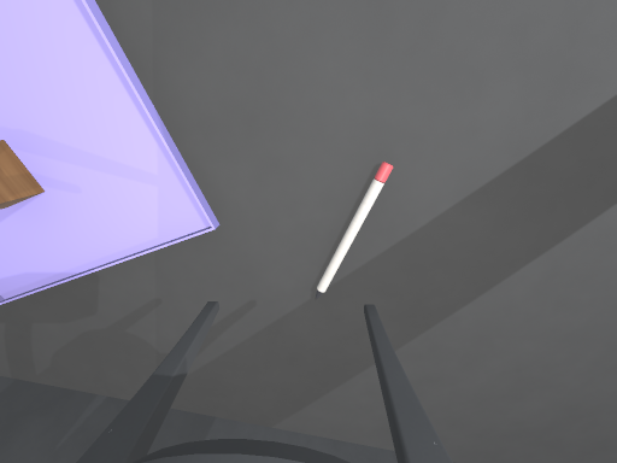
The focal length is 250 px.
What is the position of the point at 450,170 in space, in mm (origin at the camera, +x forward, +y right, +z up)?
(196, 113, 48)

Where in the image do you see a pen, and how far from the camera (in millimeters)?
(354, 227), 210 millimeters

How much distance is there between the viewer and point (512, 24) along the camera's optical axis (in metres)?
0.16

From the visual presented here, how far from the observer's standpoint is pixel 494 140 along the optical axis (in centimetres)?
18.6

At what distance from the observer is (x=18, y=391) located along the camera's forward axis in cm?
47.4

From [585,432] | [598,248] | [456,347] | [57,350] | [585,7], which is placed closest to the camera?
[585,7]

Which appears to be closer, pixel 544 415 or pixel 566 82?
pixel 566 82

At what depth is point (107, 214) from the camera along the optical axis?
22.1 cm

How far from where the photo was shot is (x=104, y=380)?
0.32 metres

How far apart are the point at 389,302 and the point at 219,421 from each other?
49.1cm

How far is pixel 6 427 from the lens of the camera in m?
0.43

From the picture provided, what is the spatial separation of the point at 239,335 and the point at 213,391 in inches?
4.35

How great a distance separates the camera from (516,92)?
0.17m

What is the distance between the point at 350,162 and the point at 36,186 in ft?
0.86

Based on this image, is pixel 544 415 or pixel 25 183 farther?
pixel 544 415

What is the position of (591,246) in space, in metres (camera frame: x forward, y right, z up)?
(0.218, 0.250, -0.013)

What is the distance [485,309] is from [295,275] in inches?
7.71

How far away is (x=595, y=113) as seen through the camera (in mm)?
176
